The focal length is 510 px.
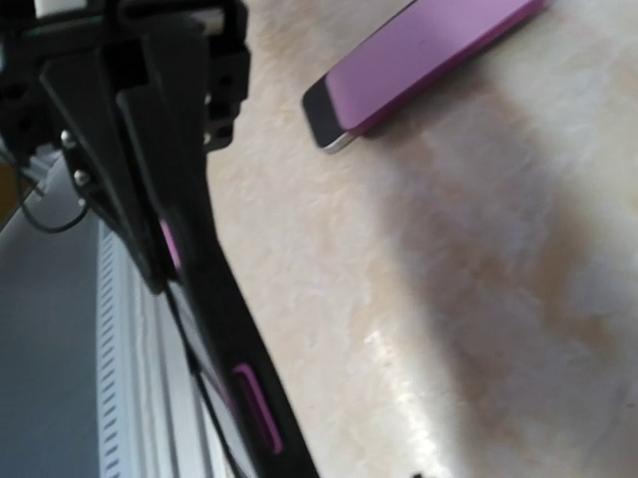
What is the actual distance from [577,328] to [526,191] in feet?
0.233

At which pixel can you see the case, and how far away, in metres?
(224,330), 0.101 metres

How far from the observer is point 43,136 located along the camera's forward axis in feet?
0.601

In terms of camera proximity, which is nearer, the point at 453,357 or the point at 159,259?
the point at 159,259

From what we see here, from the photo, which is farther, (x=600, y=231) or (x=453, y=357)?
(x=453, y=357)

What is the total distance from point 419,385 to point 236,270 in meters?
0.161

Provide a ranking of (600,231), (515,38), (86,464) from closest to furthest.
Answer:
(600,231)
(515,38)
(86,464)

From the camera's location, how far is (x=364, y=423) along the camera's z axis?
9.13 inches

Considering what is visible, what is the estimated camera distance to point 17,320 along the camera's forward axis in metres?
0.576

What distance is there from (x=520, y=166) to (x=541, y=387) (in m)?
0.107

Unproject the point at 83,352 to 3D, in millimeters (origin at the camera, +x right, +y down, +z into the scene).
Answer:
(-208, 102, 429)

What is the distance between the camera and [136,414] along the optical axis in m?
0.342

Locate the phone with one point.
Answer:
(419, 70)

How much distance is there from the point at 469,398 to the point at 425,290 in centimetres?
5.8

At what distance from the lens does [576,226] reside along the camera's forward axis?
0.206m

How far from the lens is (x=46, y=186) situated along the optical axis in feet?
2.369

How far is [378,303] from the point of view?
25.7cm

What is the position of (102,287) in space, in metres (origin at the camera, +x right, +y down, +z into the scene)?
(-0.198, 0.045, 0.455)

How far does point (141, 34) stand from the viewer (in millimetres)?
158
